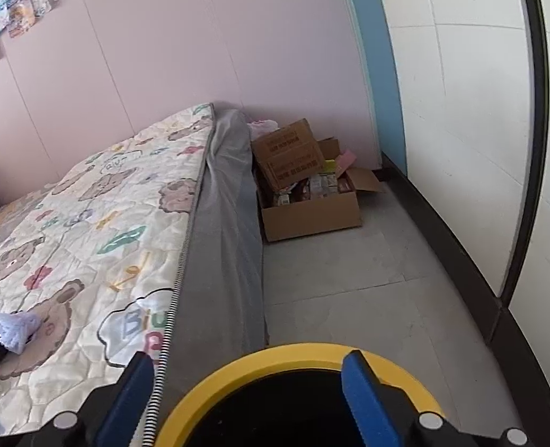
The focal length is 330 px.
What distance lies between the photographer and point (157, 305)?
38.5 cm

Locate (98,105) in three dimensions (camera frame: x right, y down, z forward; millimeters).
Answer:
(-917, -670, 1484)

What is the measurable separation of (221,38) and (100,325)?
4.673ft

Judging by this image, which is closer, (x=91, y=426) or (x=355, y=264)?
(x=91, y=426)

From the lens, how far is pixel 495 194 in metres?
0.656

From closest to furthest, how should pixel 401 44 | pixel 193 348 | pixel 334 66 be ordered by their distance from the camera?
pixel 193 348 → pixel 401 44 → pixel 334 66

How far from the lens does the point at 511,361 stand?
612mm

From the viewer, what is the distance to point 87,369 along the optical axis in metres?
0.310

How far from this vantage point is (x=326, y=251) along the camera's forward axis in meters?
1.342

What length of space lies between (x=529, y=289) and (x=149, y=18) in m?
1.773

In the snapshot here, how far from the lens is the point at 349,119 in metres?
1.587

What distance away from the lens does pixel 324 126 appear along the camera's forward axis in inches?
63.28

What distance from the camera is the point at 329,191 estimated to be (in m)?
1.562

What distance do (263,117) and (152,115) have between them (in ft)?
1.876

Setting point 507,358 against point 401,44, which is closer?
point 507,358

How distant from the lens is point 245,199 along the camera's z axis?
0.952m

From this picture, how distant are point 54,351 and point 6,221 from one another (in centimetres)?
147.9

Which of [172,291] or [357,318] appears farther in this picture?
[357,318]

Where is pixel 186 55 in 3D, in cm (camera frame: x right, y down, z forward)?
(-40.4, -83.4, 139.5)

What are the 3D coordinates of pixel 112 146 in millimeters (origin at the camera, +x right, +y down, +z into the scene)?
(-853, -438, 1554)

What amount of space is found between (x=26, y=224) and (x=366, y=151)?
1.640m

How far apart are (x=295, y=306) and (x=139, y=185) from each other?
26.15 inches

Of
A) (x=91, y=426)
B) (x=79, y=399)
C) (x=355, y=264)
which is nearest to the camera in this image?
(x=91, y=426)
